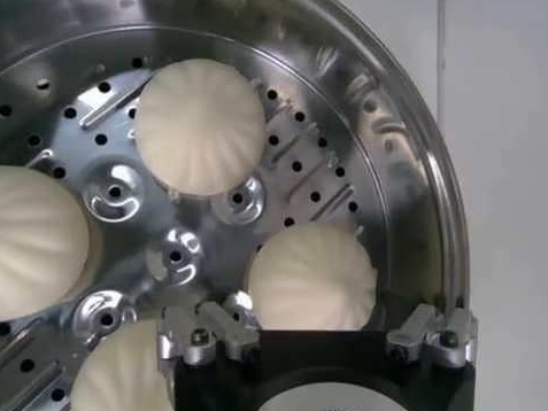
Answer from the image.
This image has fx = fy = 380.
Estimate how far from the lens the steamed baozi seen at [201, 125] is.
approximately 7.7 in
At what distance from the camera does the spot at [115, 167] appear?
approximately 9.0 in
Out of the spot at [500, 76] and the spot at [285, 232], which is closer in?
the spot at [285, 232]
In this picture, how far from the camera is the spot at [71, 303]?
approximately 8.6 in
Is the spot at [28, 320] in excess of 13 in from the lens?
no
How far is the spot at [375, 68] from me, looking through this camera?
approximately 7.3 in
How far does the camera sit from the spot at [156, 234]?
approximately 9.0 in
